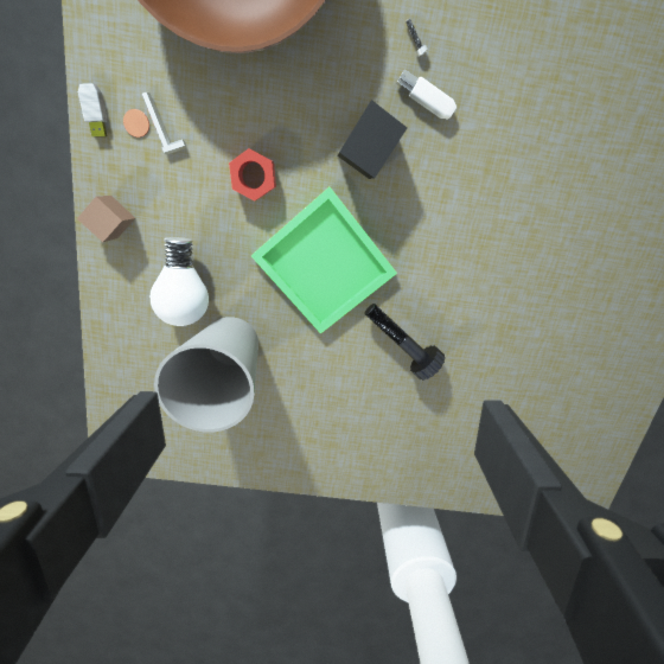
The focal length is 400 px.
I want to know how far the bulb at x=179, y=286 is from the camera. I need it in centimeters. approx. 37.3 centimeters
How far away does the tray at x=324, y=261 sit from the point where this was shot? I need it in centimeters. approx. 41.2 centimeters
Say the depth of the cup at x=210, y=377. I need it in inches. approx. 16.4 inches
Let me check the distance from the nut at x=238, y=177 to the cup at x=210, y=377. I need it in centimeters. approx. 19.9 centimeters
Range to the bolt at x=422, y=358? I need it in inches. approx. 16.8 inches
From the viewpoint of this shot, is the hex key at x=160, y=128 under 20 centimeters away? no
